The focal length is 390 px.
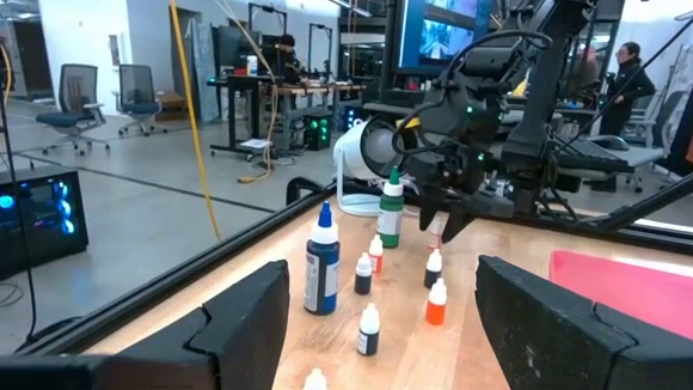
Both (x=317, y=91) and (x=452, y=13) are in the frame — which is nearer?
(x=452, y=13)

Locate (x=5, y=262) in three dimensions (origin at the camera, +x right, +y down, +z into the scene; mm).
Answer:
(-1507, 298, 1676)

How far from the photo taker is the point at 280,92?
3.51m

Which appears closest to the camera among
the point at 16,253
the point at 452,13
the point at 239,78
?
the point at 452,13

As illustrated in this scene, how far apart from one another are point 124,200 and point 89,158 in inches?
52.11

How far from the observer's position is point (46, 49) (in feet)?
14.54

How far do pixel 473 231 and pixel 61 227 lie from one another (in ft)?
6.60

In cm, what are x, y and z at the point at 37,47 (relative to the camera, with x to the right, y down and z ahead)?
(-355.4, -169.8, 440.0)

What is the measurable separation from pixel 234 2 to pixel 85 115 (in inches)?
85.48

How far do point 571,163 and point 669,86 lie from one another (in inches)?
148.00

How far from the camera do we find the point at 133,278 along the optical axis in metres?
1.72

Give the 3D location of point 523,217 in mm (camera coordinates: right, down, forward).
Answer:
(314, 39, 685)

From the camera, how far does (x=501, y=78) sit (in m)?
0.47

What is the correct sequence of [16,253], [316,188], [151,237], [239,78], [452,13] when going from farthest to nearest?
1. [239,78]
2. [151,237]
3. [16,253]
4. [452,13]
5. [316,188]

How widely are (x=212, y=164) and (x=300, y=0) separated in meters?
2.40

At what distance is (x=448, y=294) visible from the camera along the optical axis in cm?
45.0

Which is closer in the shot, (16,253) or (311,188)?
(311,188)

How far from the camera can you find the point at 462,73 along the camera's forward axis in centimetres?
49.0

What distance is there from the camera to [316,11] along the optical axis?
469.1cm

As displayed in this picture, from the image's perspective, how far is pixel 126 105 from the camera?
3886 mm

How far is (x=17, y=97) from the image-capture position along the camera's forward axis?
14.787 feet

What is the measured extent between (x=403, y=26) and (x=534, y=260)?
0.81m

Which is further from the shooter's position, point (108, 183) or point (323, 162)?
point (323, 162)
